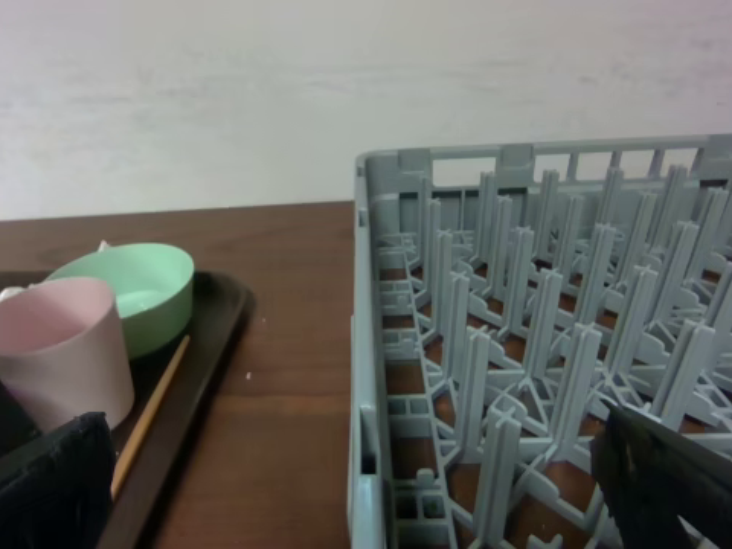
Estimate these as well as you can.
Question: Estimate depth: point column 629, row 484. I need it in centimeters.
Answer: 8.2 cm.

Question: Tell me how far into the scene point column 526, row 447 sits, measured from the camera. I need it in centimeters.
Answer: 26.8 cm, roughly.

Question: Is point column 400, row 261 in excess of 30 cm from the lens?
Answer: yes

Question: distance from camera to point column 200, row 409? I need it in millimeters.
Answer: Its depth is about 322 mm.

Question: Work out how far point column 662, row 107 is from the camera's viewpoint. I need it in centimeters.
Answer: 58.1 cm.

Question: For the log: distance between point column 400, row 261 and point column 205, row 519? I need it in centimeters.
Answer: That's roughly 27.6 cm.

